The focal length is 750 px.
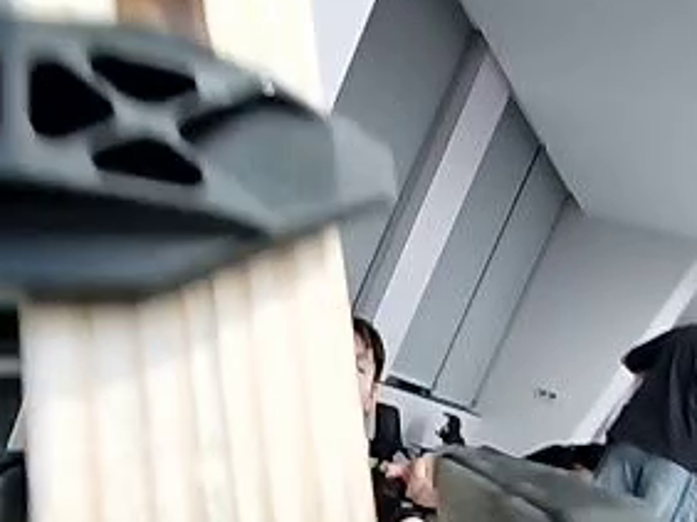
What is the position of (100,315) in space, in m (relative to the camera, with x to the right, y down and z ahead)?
(-0.029, 0.006, 0.085)

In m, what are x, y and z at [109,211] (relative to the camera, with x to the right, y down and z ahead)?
(-0.026, -0.006, 0.082)

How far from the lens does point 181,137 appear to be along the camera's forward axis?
89 millimetres

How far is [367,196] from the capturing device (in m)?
0.102

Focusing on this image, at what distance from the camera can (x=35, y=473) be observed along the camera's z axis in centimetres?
7.8

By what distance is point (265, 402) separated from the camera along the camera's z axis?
88mm

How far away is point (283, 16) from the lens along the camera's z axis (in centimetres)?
10.8

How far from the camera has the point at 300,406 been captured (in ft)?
0.293

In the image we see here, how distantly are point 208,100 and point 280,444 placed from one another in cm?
4.1

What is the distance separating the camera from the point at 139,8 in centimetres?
10.8

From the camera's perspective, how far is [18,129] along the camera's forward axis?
0.257ft

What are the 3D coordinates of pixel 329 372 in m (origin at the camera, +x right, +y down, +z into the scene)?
(-0.002, 0.014, 0.093)

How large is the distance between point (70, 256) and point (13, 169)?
1.1 centimetres

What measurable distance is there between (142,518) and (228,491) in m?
0.010

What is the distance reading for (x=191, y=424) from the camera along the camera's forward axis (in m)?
0.084
